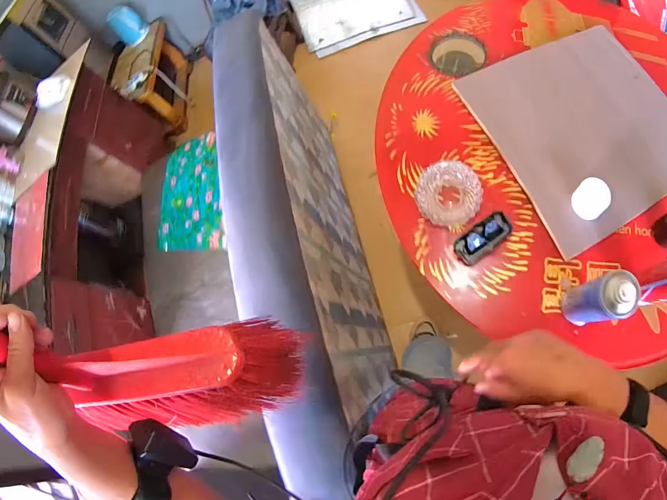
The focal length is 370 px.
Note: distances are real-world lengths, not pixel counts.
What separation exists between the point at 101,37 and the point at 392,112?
1767 millimetres

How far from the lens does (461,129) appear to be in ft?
2.22

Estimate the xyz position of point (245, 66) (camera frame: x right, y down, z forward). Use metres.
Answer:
(-0.210, -0.409, 0.746)

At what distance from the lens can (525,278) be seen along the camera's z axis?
0.58 meters

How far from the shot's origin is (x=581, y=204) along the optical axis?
53.3cm

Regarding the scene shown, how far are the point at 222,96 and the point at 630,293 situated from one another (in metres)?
0.84

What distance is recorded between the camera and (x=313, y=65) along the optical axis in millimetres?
2062

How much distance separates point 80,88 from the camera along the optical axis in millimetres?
1008

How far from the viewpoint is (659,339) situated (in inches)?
17.90

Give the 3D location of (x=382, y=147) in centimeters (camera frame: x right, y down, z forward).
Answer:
(9.8, -21.1, 73.1)

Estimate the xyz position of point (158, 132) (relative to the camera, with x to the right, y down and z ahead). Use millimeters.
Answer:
(-789, -502, 1442)

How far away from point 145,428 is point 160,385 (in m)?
0.04

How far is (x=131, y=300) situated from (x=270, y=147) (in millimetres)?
851

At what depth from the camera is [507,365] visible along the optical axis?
31.4 centimetres

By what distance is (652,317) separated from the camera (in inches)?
18.62

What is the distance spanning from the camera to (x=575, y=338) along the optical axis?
1.710ft

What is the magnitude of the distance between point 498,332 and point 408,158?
0.38 m

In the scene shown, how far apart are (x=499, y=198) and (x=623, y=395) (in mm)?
438
